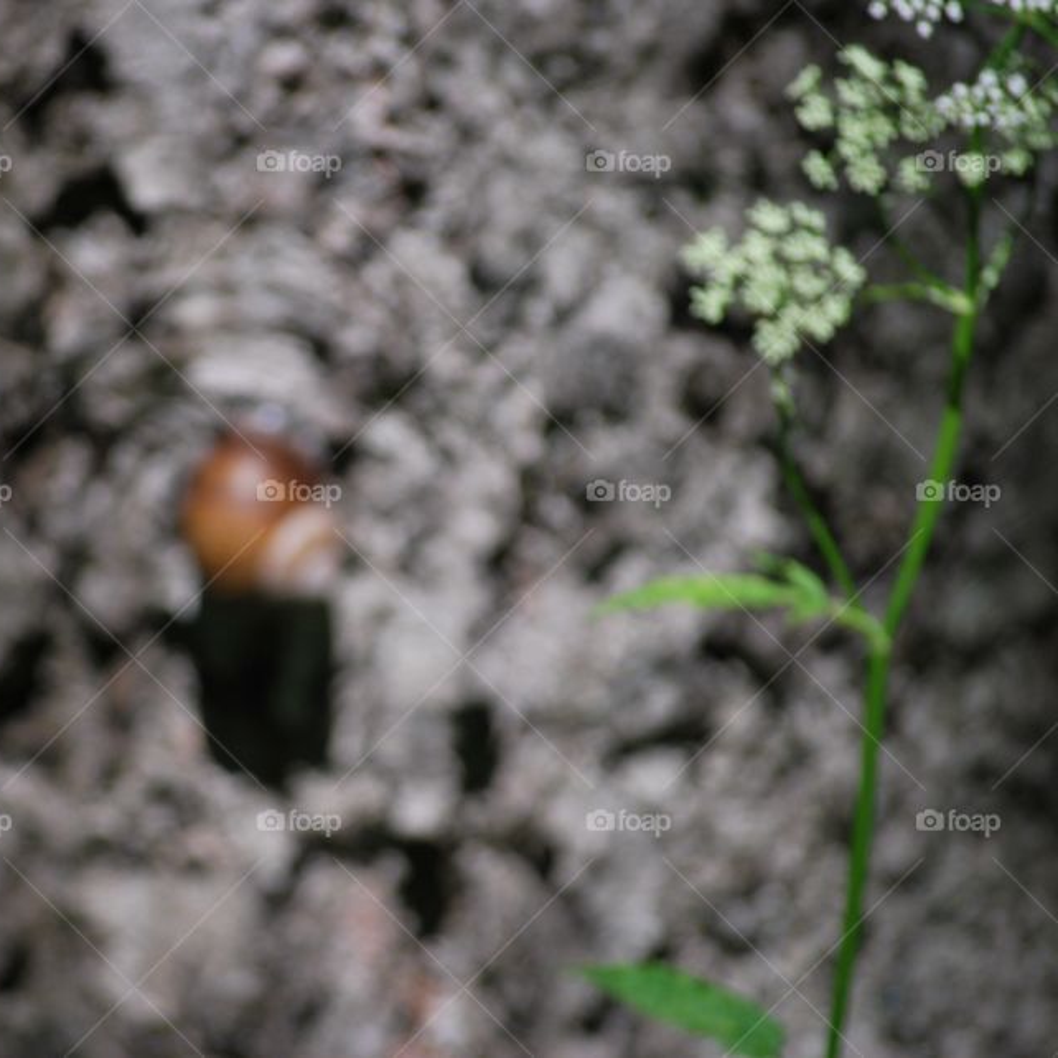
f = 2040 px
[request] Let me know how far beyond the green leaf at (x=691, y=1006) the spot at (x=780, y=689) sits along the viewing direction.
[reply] The camera's distance to the spot at (x=780, y=689) is greater than its distance to the green leaf at (x=691, y=1006) by 128 mm.
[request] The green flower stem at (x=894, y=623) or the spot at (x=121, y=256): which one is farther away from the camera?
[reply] Ranking the green flower stem at (x=894, y=623) and the spot at (x=121, y=256) by depth, the farther comes out as the spot at (x=121, y=256).
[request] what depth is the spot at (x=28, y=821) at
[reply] Along the camera's viewing axis, the spot at (x=28, y=821) is 396 mm out.
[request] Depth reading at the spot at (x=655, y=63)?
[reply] The camera is separated from the spot at (x=655, y=63) by 445 mm.
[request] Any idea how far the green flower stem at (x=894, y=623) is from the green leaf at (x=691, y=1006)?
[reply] Measured in 3D, the distance from the green flower stem at (x=894, y=623) to the green leaf at (x=691, y=1006) is 64 mm.
